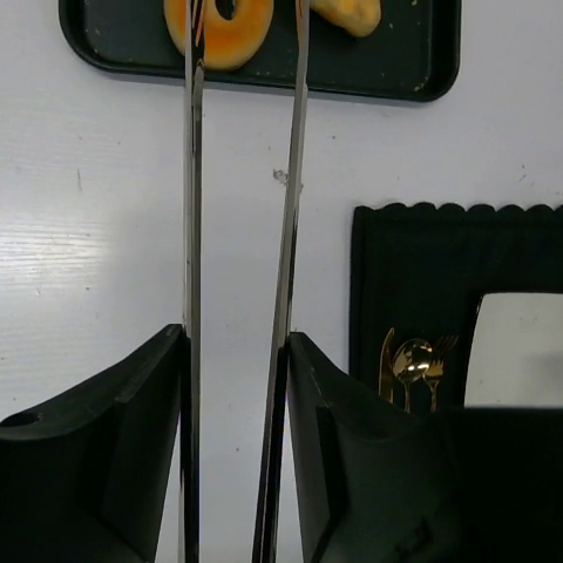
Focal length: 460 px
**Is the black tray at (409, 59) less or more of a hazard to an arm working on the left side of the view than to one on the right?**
less

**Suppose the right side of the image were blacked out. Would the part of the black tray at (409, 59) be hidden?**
yes

